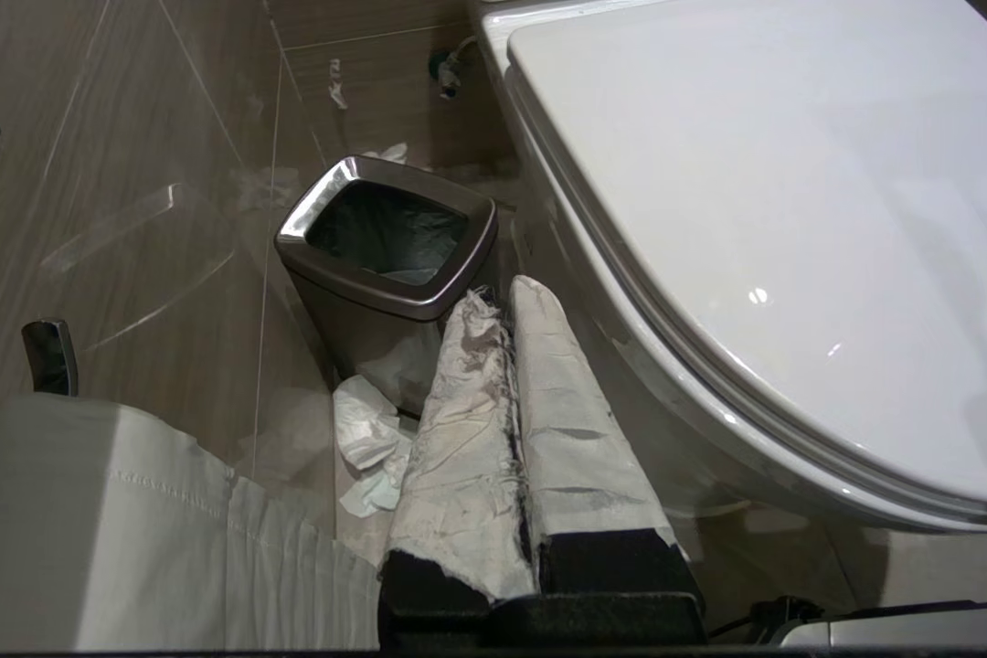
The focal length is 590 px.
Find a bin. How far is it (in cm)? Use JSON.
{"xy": [386, 236], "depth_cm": 73.3}
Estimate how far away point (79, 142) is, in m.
0.315
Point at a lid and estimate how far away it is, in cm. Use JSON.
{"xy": [784, 138], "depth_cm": 43.5}
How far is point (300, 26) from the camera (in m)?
0.841
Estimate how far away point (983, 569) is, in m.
0.609
